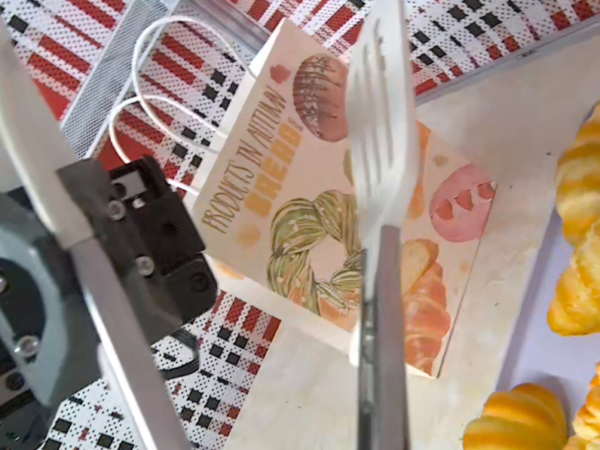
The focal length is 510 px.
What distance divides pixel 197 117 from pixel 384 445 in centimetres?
82.1

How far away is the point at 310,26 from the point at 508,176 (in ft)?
1.500

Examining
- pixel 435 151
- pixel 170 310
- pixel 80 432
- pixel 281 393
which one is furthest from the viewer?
pixel 80 432

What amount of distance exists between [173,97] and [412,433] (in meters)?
0.644

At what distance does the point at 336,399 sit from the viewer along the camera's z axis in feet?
1.980

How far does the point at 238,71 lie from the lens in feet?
3.033

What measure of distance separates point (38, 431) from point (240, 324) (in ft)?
2.067

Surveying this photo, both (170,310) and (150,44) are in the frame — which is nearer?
(170,310)

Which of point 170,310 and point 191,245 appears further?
point 191,245

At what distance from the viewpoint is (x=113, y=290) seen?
0.121m

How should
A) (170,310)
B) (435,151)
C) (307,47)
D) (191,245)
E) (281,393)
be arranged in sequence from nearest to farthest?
(170,310) < (191,245) < (307,47) < (435,151) < (281,393)

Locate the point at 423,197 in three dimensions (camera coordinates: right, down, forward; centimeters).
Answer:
(12.1, -2.4, 48.4)

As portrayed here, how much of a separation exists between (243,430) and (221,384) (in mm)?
120

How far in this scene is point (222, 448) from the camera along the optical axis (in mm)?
891

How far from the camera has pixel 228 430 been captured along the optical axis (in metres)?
0.896

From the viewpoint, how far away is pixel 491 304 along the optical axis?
45.3cm

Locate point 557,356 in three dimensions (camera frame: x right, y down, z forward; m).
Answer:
(0.194, 0.093, 0.362)

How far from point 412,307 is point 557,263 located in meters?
0.131

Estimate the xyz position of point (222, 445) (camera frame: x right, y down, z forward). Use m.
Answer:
(-0.132, 0.365, 0.892)

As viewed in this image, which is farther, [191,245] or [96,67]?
[96,67]

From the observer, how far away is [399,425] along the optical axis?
12.8cm

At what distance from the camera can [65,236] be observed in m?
0.123

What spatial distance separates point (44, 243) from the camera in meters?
0.122
